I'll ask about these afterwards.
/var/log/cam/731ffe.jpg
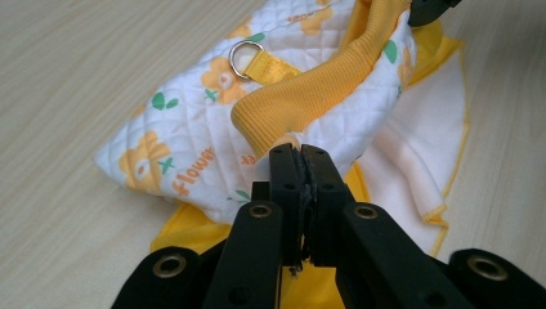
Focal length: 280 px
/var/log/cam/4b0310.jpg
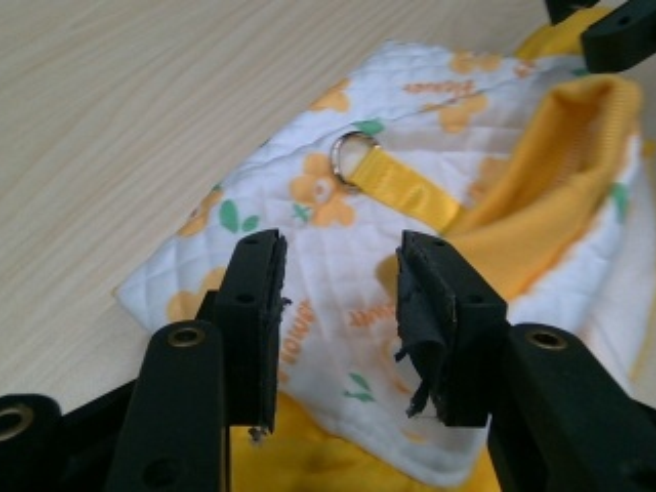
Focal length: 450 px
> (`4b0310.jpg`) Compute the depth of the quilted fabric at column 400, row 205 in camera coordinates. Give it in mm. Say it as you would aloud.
one hundred seventy-four millimetres
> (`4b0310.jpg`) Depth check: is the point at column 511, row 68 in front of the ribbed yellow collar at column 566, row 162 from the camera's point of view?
no
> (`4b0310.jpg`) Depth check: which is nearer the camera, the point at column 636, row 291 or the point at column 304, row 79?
the point at column 636, row 291
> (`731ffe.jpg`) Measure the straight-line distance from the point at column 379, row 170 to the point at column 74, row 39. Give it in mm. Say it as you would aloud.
two hundred fifty-one millimetres
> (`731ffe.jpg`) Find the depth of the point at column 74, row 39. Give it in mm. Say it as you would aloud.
two hundred twenty-two millimetres
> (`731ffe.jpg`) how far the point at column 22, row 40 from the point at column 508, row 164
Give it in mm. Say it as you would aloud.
three hundred sixty-three millimetres
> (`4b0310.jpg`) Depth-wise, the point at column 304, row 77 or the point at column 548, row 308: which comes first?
the point at column 548, row 308
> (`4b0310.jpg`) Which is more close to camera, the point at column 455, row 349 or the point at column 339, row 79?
the point at column 455, row 349
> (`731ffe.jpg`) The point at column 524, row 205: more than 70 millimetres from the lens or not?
yes
